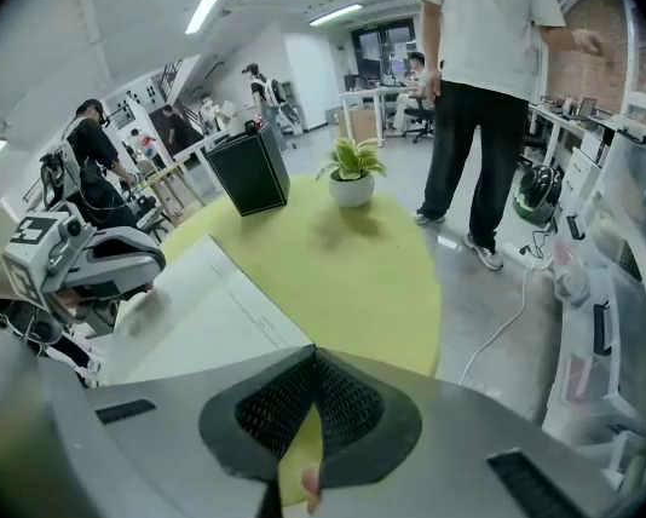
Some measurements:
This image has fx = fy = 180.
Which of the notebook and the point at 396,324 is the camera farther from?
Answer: the notebook
